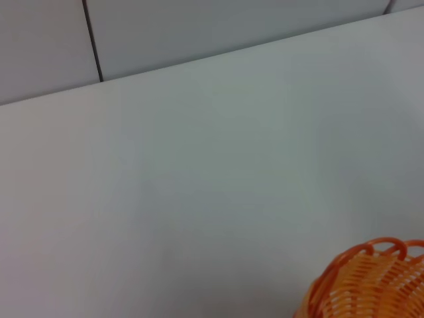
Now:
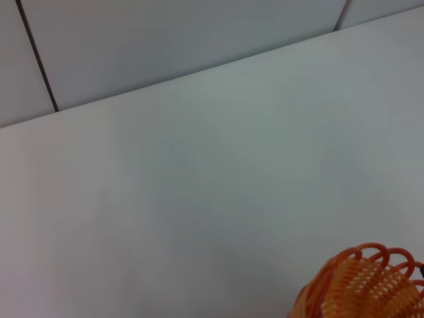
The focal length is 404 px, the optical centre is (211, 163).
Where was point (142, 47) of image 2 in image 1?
[191, 20]
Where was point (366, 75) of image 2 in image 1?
[416, 60]
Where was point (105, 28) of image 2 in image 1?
out of view
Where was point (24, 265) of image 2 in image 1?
[68, 230]
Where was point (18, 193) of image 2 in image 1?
[64, 159]
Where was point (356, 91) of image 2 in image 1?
[406, 75]
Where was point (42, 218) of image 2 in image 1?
[87, 185]
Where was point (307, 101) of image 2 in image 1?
[355, 84]
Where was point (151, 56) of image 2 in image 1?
[198, 31]
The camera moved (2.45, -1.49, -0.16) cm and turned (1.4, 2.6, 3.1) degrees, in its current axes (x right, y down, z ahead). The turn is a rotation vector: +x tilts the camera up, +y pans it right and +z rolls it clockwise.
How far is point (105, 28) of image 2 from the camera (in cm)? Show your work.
Match in image 1: out of view, so can't triangulate
Depth ~ 40.5 cm
